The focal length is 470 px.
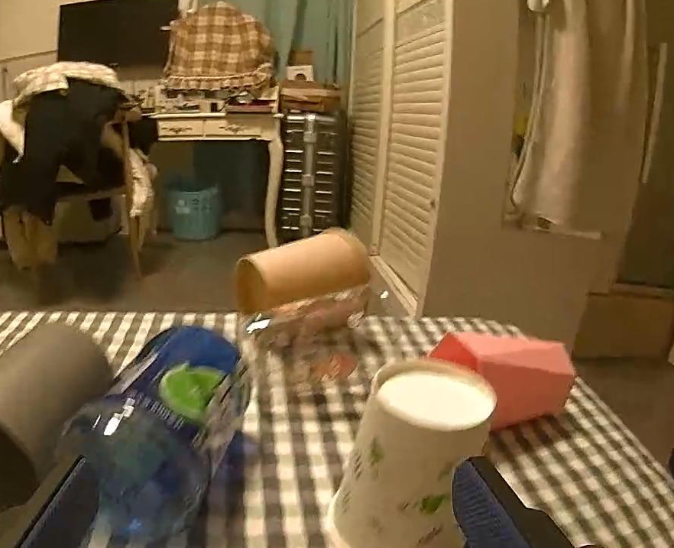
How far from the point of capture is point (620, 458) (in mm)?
269

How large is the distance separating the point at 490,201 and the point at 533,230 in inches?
6.97

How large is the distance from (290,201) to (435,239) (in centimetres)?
120.8

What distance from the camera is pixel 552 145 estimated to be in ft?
4.007

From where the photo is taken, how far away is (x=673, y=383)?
57.20 inches

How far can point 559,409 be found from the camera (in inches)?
12.02

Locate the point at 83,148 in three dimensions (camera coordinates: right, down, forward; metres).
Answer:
(-0.808, -0.434, 1.348)

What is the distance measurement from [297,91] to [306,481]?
2.279 metres

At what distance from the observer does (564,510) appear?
22.4 cm

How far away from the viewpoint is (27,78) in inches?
51.45

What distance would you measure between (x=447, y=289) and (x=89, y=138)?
1.226 m

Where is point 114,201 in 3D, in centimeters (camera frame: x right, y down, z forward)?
(-111.8, -39.5, 219.8)

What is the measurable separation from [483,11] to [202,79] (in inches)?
64.16

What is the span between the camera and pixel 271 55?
2440mm

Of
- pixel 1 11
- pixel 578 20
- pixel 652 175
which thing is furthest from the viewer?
pixel 1 11

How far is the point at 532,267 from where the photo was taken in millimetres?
1371

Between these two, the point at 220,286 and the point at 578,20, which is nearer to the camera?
the point at 578,20

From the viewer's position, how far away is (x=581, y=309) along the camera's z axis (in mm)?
1464

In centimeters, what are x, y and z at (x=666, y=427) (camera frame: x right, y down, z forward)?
(108.2, 44.0, 118.4)

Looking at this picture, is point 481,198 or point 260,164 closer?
point 481,198

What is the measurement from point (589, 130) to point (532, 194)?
274 mm

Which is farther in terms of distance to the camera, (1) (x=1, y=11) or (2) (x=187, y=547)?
(1) (x=1, y=11)

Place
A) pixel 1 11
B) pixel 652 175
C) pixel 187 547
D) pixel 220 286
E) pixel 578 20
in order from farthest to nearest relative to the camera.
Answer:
pixel 1 11
pixel 220 286
pixel 652 175
pixel 578 20
pixel 187 547
